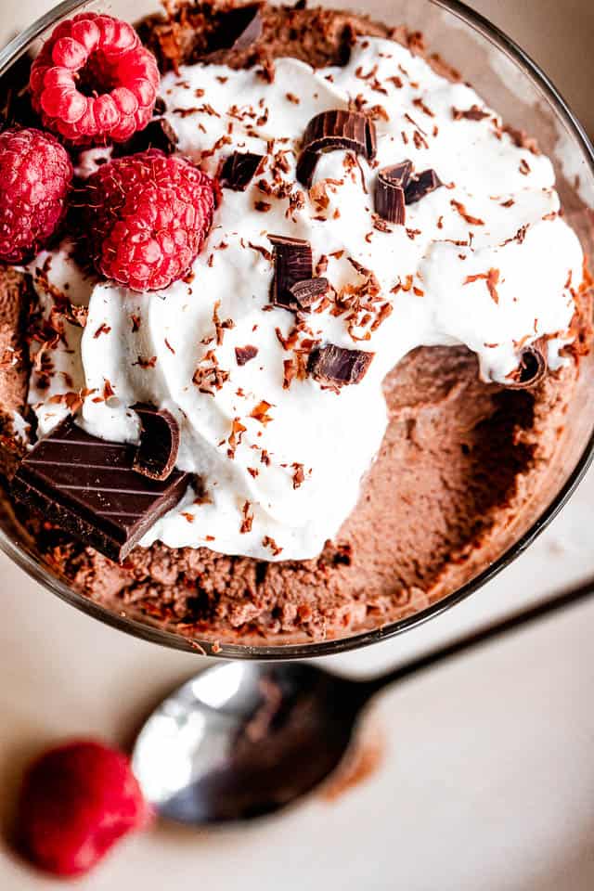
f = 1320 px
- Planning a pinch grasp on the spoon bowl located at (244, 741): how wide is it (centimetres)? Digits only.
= 3.2
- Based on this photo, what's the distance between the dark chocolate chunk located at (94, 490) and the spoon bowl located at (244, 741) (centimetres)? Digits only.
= 9.3
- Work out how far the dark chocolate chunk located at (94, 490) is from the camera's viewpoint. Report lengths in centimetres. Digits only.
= 20.1
